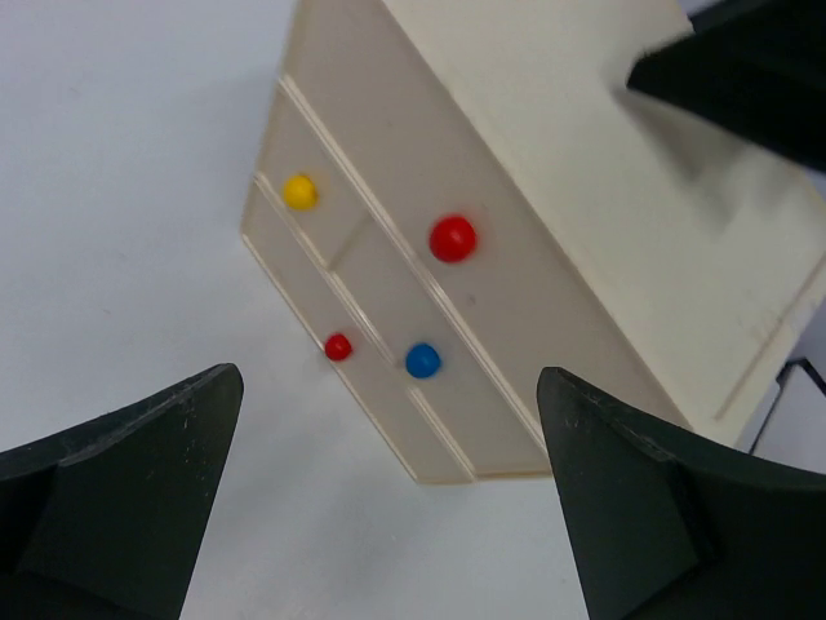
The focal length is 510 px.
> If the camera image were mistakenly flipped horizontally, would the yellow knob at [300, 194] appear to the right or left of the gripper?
right
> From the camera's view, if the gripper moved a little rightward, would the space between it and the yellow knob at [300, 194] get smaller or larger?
larger
